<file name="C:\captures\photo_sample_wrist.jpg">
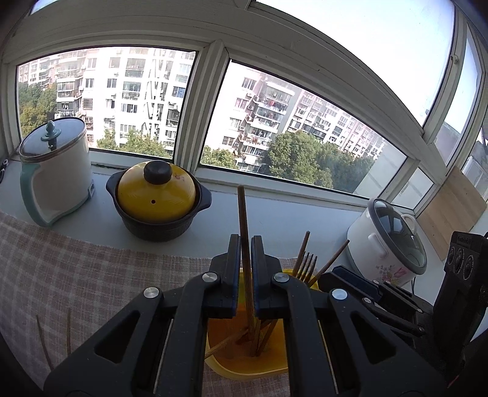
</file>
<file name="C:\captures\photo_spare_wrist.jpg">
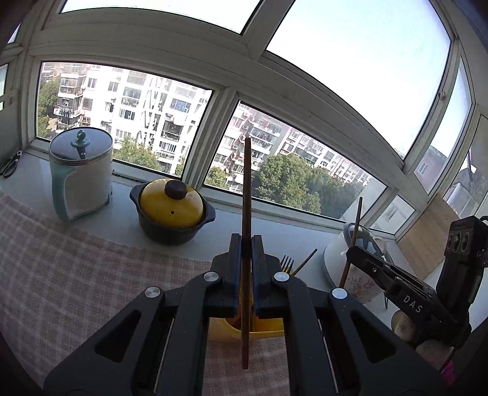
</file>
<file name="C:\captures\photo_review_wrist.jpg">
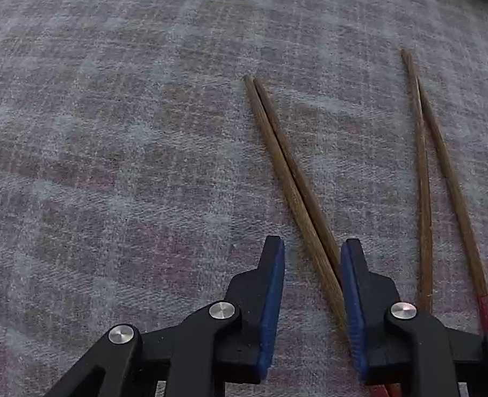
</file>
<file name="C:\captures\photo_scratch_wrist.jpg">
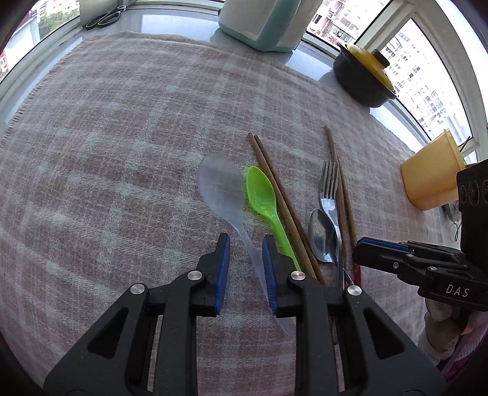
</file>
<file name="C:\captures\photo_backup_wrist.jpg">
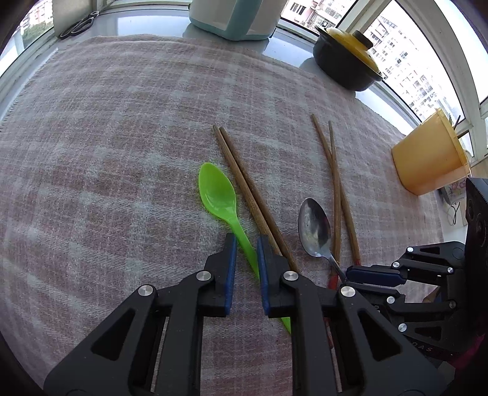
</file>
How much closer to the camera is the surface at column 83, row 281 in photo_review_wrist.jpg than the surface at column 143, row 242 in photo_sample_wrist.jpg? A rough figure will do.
0.16m
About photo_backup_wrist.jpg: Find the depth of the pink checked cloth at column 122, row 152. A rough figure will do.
0.12m
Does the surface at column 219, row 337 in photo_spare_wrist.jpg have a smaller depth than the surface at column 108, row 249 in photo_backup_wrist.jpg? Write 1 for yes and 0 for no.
0
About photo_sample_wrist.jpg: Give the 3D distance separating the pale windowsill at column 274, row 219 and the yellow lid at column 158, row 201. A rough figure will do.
0.30m
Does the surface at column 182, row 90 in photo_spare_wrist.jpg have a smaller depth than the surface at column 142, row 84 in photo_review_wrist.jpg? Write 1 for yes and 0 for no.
0
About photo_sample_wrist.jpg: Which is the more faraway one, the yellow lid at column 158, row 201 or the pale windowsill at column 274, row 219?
the pale windowsill
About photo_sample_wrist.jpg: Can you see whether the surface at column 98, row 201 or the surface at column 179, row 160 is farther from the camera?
the surface at column 179, row 160
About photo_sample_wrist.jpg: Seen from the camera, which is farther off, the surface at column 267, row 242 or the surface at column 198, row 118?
the surface at column 267, row 242
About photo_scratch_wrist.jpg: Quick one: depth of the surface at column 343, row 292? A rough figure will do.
0.07m
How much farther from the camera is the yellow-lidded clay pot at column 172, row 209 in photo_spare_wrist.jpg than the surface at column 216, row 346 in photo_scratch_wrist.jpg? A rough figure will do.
0.25m
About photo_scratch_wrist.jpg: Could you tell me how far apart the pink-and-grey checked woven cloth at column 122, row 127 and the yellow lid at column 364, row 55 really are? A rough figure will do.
0.43m
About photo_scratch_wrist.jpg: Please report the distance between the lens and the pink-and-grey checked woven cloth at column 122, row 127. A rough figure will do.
0.13m
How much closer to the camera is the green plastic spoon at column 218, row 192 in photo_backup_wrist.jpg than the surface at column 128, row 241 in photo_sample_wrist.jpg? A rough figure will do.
0.16m
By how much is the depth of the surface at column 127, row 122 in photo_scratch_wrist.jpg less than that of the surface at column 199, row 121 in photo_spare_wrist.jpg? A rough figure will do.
0.33m
